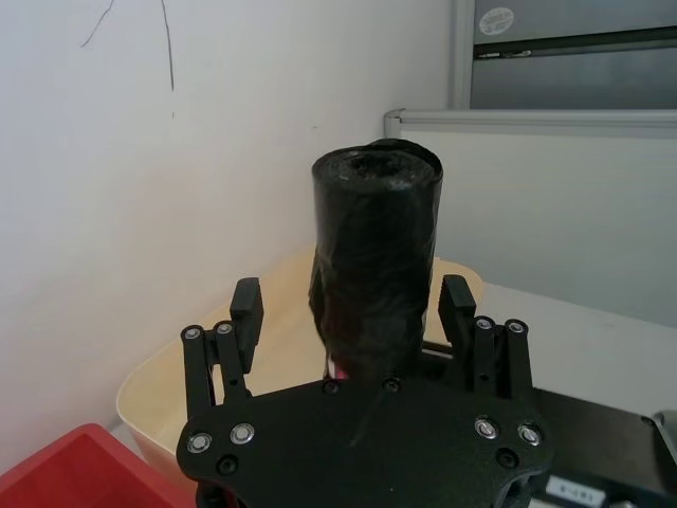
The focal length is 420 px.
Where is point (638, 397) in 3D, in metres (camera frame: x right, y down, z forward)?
(0.361, 0.170, 0.495)

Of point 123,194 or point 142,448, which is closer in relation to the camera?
point 142,448

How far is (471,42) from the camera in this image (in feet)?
3.23

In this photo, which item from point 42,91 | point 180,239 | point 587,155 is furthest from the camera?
point 587,155

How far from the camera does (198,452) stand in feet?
0.33

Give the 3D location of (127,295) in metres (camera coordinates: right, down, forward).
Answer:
(-0.212, 0.041, 0.419)

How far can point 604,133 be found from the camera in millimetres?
615

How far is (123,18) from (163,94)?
72mm

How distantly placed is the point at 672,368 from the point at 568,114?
15.02 inches

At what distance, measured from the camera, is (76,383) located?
1.259 ft

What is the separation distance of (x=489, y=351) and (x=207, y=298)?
1.401 ft

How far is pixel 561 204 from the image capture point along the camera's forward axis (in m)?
0.69

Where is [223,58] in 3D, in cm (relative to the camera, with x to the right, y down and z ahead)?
(-12.8, -22.2, 46.5)

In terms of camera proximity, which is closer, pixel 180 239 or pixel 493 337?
pixel 493 337

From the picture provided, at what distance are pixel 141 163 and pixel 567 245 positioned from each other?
656mm

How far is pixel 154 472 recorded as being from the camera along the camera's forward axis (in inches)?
11.17

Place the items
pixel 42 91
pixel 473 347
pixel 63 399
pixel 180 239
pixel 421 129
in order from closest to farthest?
1. pixel 473 347
2. pixel 42 91
3. pixel 63 399
4. pixel 180 239
5. pixel 421 129

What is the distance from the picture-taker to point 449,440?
0.10m

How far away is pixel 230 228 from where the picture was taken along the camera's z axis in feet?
1.74

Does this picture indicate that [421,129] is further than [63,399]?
Yes

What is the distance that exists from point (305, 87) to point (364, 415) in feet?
1.85

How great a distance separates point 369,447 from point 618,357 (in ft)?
1.99

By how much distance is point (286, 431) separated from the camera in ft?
0.35
